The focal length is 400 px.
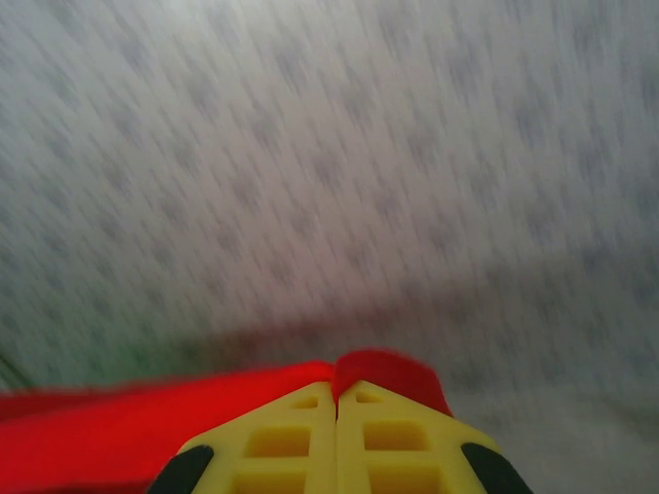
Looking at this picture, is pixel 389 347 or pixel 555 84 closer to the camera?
pixel 555 84

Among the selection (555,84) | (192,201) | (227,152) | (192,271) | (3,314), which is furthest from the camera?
(3,314)

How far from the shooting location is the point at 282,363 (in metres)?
0.689

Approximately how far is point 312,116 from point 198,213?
8.51 inches

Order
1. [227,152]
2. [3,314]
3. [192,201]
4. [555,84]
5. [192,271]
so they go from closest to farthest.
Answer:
[555,84], [227,152], [192,201], [192,271], [3,314]

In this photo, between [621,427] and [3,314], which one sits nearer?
[621,427]

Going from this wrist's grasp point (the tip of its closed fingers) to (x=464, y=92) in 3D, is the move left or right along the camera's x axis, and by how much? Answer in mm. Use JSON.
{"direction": "right", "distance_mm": 141}

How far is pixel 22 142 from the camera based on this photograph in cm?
54.8

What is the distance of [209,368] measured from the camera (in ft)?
2.397

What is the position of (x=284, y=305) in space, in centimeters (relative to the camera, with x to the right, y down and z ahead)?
(-7.1, 8.9, 62.1)

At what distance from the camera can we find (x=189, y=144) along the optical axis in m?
0.509

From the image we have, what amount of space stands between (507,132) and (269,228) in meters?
0.318

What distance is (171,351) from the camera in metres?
0.723

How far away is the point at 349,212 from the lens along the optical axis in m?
0.521

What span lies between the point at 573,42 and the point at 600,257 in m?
0.259

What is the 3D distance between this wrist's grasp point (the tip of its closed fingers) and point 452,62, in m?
0.411

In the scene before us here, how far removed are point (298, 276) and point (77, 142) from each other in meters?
0.349

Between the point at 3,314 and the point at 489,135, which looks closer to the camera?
the point at 489,135

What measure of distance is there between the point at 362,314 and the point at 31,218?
0.532m

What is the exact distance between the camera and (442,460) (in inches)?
2.32

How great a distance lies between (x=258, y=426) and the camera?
0.071m

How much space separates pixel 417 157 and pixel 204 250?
331mm

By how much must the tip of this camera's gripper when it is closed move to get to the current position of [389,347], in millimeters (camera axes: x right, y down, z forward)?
(91, 121, 536)

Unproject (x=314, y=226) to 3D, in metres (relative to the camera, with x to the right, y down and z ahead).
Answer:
(-0.022, -0.028, 0.541)

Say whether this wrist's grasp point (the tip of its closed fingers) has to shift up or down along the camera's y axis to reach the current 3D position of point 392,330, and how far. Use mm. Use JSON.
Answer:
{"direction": "down", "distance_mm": 91}

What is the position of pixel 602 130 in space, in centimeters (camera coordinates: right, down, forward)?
(28.8, -12.4, 42.1)

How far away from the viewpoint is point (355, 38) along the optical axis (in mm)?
416
